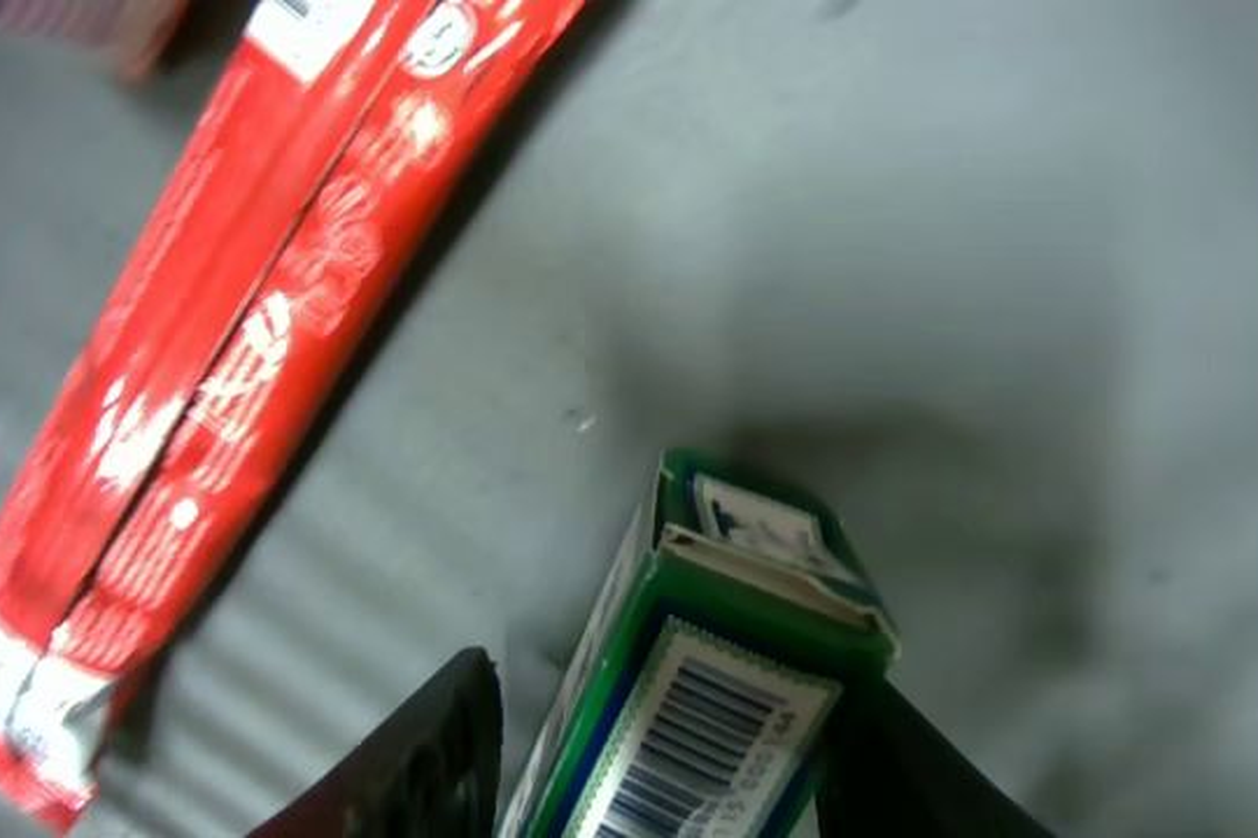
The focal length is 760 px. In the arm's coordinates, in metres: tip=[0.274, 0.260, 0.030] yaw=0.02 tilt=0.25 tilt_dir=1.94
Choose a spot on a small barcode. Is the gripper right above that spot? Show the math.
Small barcode: pixel (714, 718)
Where the gripper would land: (653, 687)
Offset right in the image ≈ 0.008 m
Offset up in the image ≈ 0.011 m, ignoring height (the point only appears below the landing spot because of the viewpoint)
Image right, in the arm's axes = (cos(yaw), sin(yaw)) = (cos(0.02), sin(0.02)) = (1.000, 0.020)
Image up, in the arm's axes = (-sin(yaw), cos(yaw)) = (-0.020, 1.000)
Move = offset right * image right + offset up * image up = 0.008 * (1.000, 0.020) + 0.011 * (-0.020, 1.000) = (0.008, 0.011) m
Target = tip + move = (0.274, 0.260) + (0.008, 0.011) = (0.282, 0.271) m
Length of the move = sqrt(0.008^2 + 0.011^2) = 0.014 m
Lined up (within 0.02 m)? 0.014 < 0.02, so yes
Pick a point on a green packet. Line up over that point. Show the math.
Green packet: pixel (739, 627)
Where the gripper would land: (653, 687)
Offset right in the image ≈ 0.010 m
Offset up in the image ≈ 0.021 m
Image right, in the arm's axes = (cos(yaw), sin(yaw)) = (cos(0.02), sin(0.02)) = (1.000, 0.020)
Image up, in the arm's axes = (-sin(yaw), cos(yaw)) = (-0.020, 1.000)
Move = offset right * image right + offset up * image up = 0.010 * (1.000, 0.020) + 0.021 * (-0.020, 1.000) = (0.010, 0.021) m
Target = tip + move = (0.274, 0.260) + (0.010, 0.021) = (0.284, 0.281) m
Length of the move = sqrt(0.010^2 + 0.021^2) = 0.023 m
Lined up before the move (within 0.02 m)? 0.023 >= 0.02, so no
